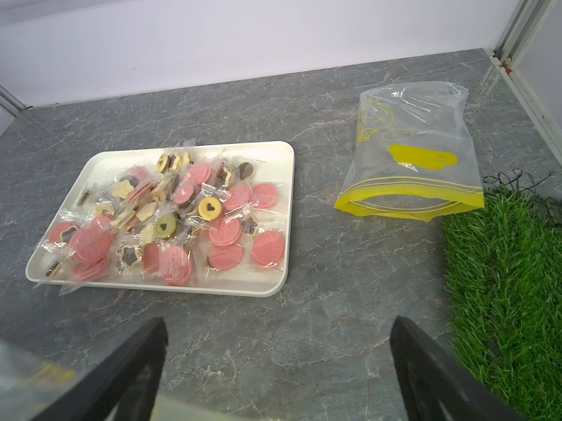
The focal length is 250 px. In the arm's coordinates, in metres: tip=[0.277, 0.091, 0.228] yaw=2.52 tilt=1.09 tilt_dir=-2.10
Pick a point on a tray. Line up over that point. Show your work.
Tray: pixel (243, 280)
Spot straight below the gripper: (315, 366)
Gap right in the image ~ -0.082 m
Gap up in the image ~ 0.085 m
Image right, in the arm's axes = (cos(yaw), sin(yaw)) = (cos(2.52), sin(2.52)) = (-0.813, 0.582)
Image up, in the arm's axes = (-sin(yaw), cos(yaw)) = (-0.582, -0.813)
Move = gap right * image right + gap up * image up = -0.082 * (-0.813, 0.582) + 0.085 * (-0.582, -0.813) = (0.017, -0.117) m
Goal = tip + move = (0.277, 0.091) + (0.017, -0.117) = (0.294, -0.026) m
Distance to move = sqrt(0.017**2 + (-0.117)**2) = 0.118 m
Lined up before moving (within 0.02 m)? 0.118 >= 0.02, so no
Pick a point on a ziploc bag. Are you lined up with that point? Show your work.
Ziploc bag: pixel (412, 176)
Spot straight below the gripper: (315, 366)
Gap right in the image ~ 0.130 m
Gap up in the image ~ 0.166 m
Image right, in the arm's axes = (cos(yaw), sin(yaw)) = (cos(2.52), sin(2.52)) = (-0.813, 0.582)
Image up, in the arm's axes = (-sin(yaw), cos(yaw)) = (-0.582, -0.813)
Move = gap right * image right + gap up * image up = 0.130 * (-0.813, 0.582) + 0.166 * (-0.582, -0.813) = (-0.202, -0.059) m
Goal = tip + move = (0.277, 0.091) + (-0.202, -0.059) = (0.075, 0.032) m
Distance to move = sqrt((-0.202)**2 + (-0.059)**2) = 0.210 m
Lined up (within 0.02 m)? 0.210 >= 0.02, so no
